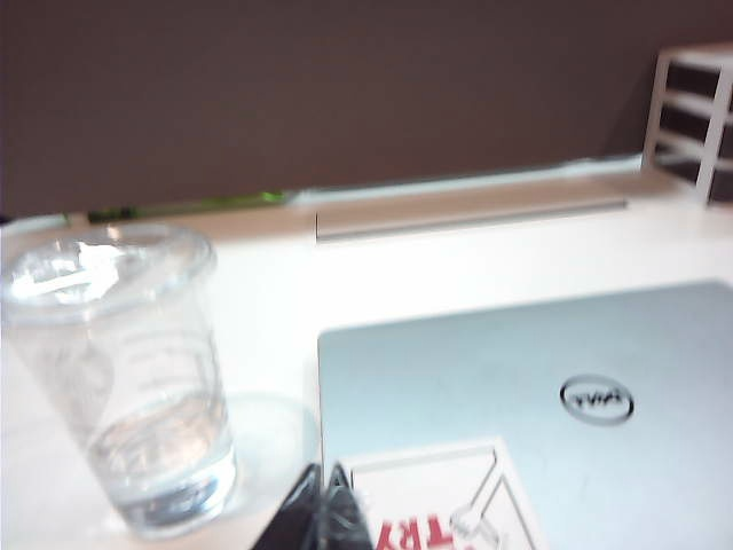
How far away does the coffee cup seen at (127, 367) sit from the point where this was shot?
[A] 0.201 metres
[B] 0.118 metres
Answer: [A]
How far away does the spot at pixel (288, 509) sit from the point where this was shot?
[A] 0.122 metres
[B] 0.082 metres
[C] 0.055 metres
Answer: [B]
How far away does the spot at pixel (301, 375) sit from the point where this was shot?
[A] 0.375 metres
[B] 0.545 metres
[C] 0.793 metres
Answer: [A]
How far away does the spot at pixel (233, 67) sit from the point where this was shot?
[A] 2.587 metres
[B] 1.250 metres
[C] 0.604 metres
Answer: [C]
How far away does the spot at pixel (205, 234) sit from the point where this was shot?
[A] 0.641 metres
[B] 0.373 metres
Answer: [A]
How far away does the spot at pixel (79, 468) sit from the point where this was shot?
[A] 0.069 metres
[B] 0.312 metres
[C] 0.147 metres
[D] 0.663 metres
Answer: [B]
